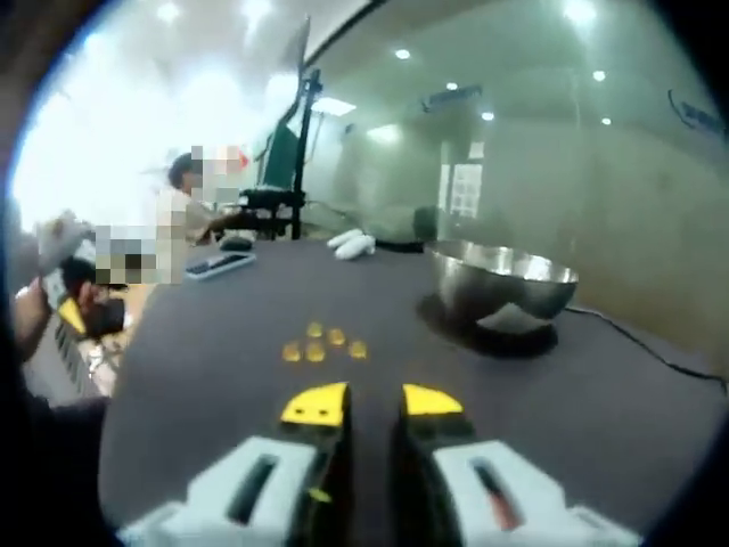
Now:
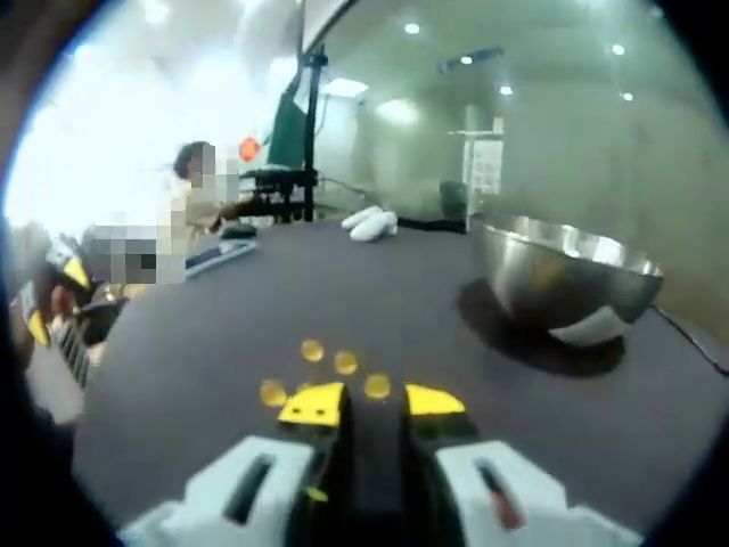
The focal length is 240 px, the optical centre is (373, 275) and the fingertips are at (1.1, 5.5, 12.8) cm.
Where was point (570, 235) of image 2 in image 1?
[505, 256]
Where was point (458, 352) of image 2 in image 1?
[420, 349]
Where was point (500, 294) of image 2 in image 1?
[447, 303]
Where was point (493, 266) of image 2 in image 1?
[440, 283]
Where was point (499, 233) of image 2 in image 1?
[443, 257]
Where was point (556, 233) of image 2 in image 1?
[495, 254]
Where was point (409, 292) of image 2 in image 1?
[381, 300]
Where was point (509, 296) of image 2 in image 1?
[454, 305]
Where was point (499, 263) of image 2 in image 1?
[443, 281]
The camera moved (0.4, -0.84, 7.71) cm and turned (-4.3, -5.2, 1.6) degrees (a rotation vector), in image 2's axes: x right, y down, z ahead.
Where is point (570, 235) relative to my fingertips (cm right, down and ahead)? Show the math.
Match in image 1: (505, 256)
Lens distortion: too large to triangulate
Depth by eye ≈ 21.2 cm
Right of the camera ≈ 23.4 cm
Down from the camera ≈ -4.8 cm
Offset = (right, down, depth) - fingertips = (23.4, -4.8, 21.2) - (1.1, 5.5, 12.8) = (22.3, -10.3, 8.4) cm
Would the fingertips close on that exact spot? no
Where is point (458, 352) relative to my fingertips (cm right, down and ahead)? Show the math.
Match in image 1: (420, 349)
Lens distortion: too large to triangulate
Depth by eye ≈ 16.1 cm
Right of the camera ≈ 6.2 cm
Down from the camera ≈ 5.6 cm
Offset = (right, down, depth) - fingertips = (6.2, 5.6, 16.1) - (1.1, 5.5, 12.8) = (5.1, 0.1, 3.3) cm
Would the fingertips close on that exact spot? no
